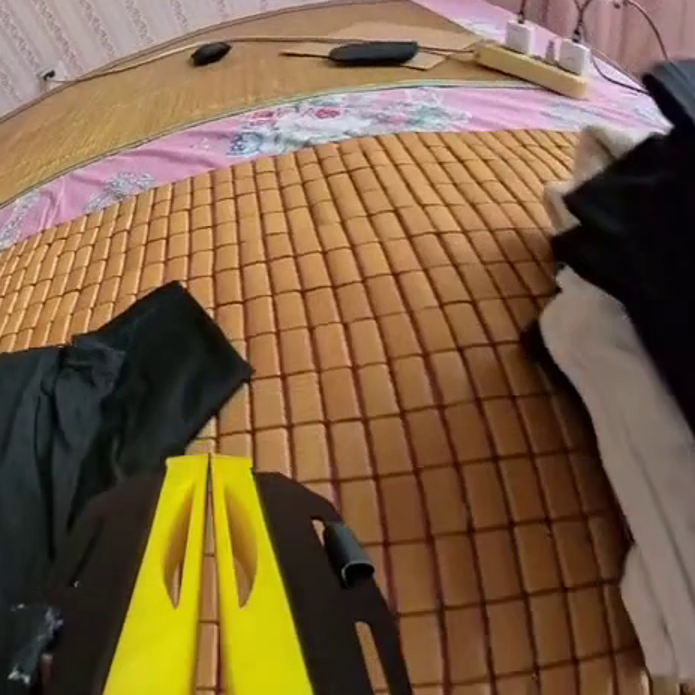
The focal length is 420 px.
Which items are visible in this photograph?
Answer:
The photograph shows a yellow and black gripper, dark and light-coloured fabric items, a tiled brown mat, a pink floral cloth, a smooth tan mat, two dark objects, and a power strip with white plugs and cables.
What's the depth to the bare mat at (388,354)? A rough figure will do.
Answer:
30 centimeters
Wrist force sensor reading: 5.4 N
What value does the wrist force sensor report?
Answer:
5.4 N
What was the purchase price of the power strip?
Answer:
The purchase price of the power strip cannot be determined from the photograph.
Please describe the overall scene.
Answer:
A gripper with yellow fingers is positioned above a brown mat made of small rectangular tiles, with dark fabric on the left and a pile of black and light-coloured fabric on the right. Beyond the mat lie a pink floral cloth and a smoother tan mat, on which two dark objects rest. A power strip with white plugs is at the upper right, and a patterned wall is visible in the background.
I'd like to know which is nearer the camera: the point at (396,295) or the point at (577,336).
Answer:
the point at (577,336)
